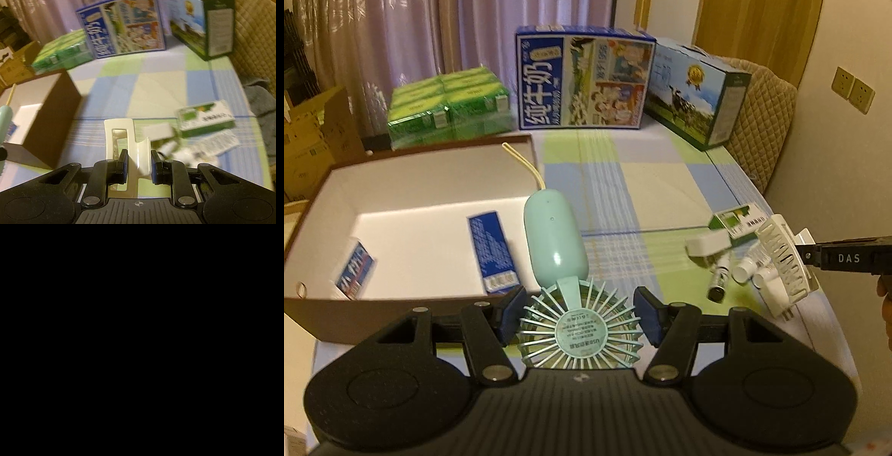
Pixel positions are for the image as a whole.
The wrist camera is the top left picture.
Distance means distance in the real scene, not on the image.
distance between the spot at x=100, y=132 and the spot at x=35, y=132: 15.5 centimeters.
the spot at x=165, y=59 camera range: 51.6 centimeters.
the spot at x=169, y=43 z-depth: 58.8 centimeters.
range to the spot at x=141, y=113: 38.9 centimeters.
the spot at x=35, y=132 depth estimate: 28.2 centimeters.
